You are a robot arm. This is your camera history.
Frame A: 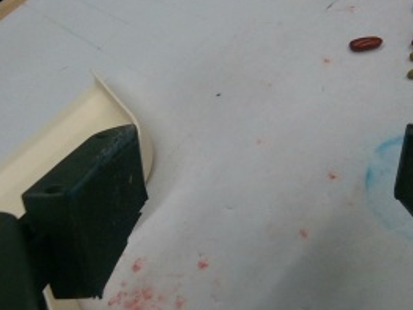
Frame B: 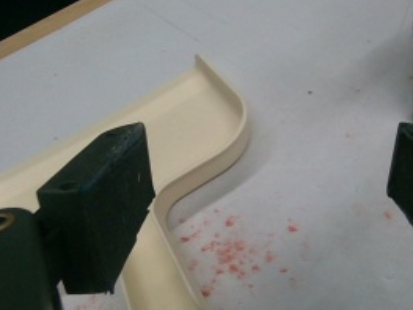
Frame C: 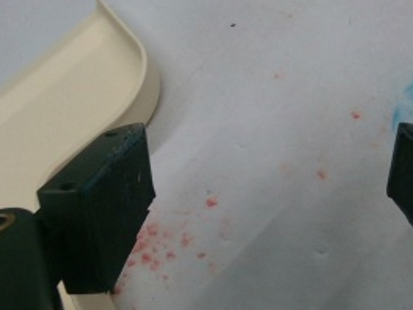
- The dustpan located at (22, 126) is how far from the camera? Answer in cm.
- 20.2 cm
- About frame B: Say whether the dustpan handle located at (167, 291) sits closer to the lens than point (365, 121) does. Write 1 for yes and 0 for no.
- 1
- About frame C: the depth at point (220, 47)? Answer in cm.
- 17.7 cm
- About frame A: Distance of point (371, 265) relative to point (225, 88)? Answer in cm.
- 12.4 cm
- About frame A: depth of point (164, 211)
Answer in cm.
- 17.1 cm
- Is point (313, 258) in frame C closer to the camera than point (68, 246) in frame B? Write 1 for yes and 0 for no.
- 0
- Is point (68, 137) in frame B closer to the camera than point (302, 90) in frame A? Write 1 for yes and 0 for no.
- 0
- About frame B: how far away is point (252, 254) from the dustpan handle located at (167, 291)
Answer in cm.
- 4.3 cm
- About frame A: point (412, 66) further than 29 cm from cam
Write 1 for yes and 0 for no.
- 0
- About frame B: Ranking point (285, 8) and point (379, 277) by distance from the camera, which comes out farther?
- point (285, 8)
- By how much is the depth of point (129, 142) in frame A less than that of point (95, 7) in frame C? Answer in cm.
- 13.2 cm
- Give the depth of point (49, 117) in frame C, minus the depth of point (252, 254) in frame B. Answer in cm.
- 3.6 cm
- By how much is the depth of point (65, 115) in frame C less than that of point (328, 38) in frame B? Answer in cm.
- 5.2 cm
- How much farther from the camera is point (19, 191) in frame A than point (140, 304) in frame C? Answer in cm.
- 8.3 cm
